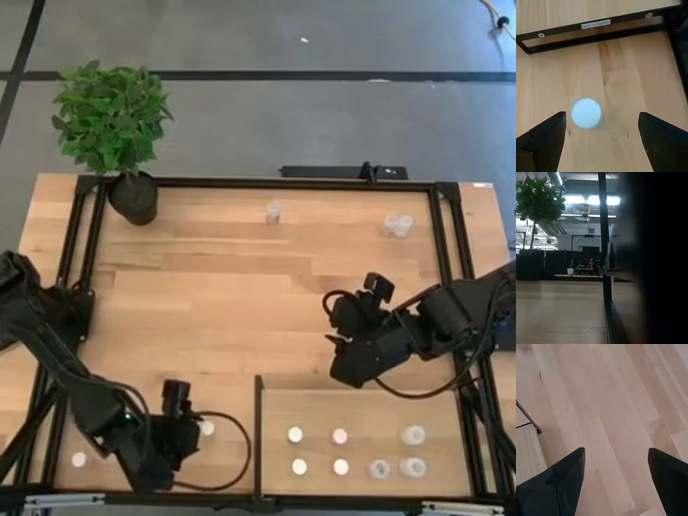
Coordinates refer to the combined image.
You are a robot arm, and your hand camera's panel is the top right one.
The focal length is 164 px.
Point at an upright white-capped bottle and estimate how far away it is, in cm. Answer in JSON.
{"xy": [586, 112], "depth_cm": 14.4}
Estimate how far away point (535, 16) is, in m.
0.201
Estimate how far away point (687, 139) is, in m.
0.066
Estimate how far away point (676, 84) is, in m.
0.204
